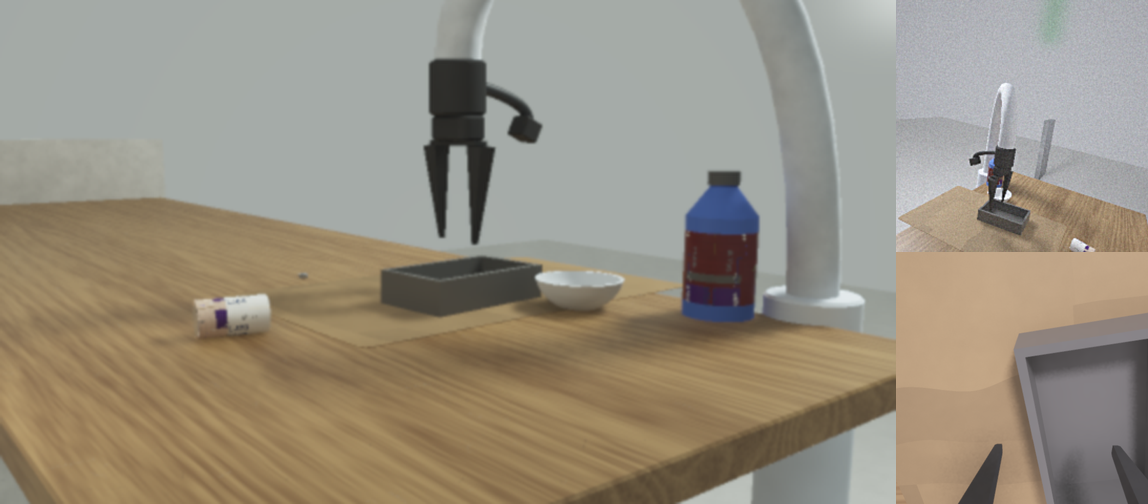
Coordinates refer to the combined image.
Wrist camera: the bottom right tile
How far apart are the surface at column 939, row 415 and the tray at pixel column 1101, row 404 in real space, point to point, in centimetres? 12.7 centimetres
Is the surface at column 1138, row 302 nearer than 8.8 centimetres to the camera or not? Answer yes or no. No
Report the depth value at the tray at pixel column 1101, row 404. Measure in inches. 7.1 inches
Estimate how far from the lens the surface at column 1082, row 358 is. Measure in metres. 0.167 metres
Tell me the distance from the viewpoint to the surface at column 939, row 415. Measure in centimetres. 19.9 centimetres
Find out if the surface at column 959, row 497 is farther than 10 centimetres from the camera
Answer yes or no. Yes
